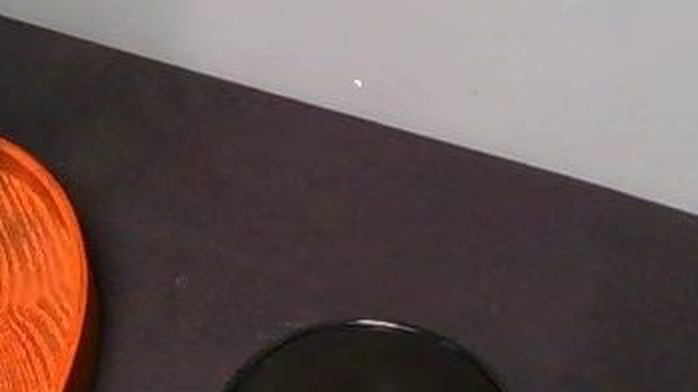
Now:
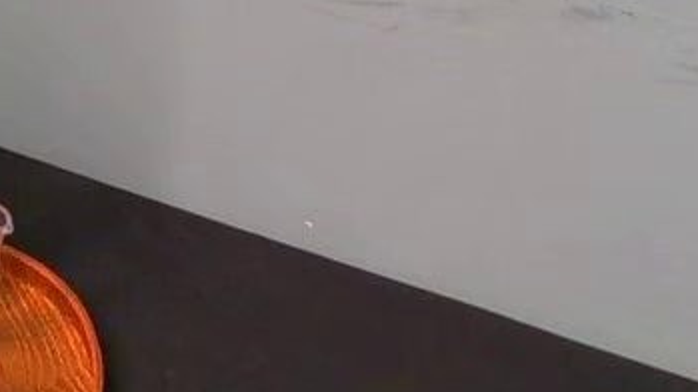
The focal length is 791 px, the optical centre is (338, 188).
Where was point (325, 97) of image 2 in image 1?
out of view
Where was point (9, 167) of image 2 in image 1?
[11, 37]
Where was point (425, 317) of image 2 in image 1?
[508, 196]
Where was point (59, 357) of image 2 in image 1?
[41, 267]
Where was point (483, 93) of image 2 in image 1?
out of view
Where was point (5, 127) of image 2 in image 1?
out of view
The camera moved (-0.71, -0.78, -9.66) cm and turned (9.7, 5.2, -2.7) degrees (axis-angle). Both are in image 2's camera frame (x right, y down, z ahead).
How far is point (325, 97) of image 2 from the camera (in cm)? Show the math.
In image 1: out of view, so can't triangulate
Depth ≈ 45.5 cm
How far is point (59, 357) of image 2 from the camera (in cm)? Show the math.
In image 1: (41, 267)
Lens distortion: small
Without the rotation = (41, 267) rotated by (-9.7, -5.2, 2.7) degrees = (-62, 395)
Disparity in x = -62 - 59 = -121 px
Pixels from centre = -62 - 338 = -400 px
Depth = (focal length · move right - pixels from centre · move ahead) / disparity = (791 · (-0.71) - (-400) · (-9.66)) / (-121) = (-561.61 - 3864) / (-121) = -4425.61 / (-121) = 36.6 cm
